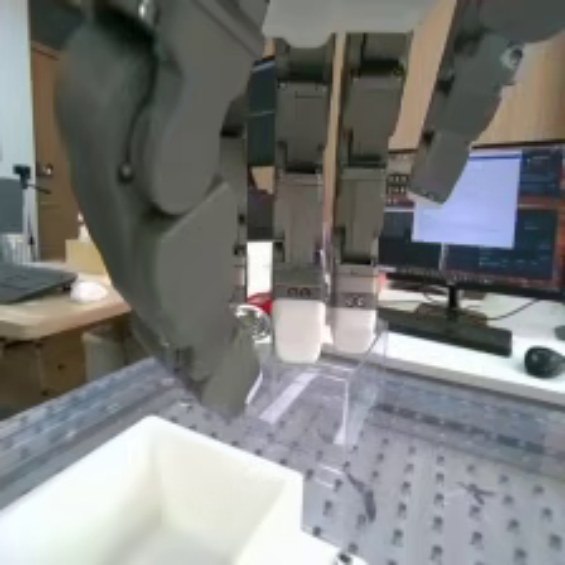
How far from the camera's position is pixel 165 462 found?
211 millimetres

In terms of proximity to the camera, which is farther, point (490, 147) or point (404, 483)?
point (490, 147)

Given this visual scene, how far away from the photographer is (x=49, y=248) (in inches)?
138.08

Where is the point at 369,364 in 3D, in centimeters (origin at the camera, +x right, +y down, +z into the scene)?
(8.4, 6.3, 34.8)

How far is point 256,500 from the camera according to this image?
183 mm

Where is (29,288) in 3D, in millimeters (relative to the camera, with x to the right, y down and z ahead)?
(-650, 14, 865)

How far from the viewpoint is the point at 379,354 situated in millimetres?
398

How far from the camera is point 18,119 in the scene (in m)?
3.360

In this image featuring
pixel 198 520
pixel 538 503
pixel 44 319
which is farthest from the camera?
pixel 44 319

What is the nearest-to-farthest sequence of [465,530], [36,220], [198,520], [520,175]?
1. [198,520]
2. [465,530]
3. [520,175]
4. [36,220]

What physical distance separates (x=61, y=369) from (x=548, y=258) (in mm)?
2870

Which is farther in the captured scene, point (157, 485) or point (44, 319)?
point (44, 319)

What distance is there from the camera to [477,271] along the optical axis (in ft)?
3.244

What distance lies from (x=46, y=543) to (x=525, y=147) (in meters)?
1.161

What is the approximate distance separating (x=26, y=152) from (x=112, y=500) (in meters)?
4.209

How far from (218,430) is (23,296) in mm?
755

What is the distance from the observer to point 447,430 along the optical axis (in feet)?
1.171

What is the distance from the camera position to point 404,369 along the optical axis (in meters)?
0.736

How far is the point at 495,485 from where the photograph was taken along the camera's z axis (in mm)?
282

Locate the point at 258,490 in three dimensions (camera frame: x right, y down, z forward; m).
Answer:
(-0.015, 0.083, 0.182)

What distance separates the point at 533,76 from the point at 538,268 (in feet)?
6.485

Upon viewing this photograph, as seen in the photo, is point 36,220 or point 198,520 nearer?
point 198,520

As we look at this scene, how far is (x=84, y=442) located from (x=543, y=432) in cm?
45.5
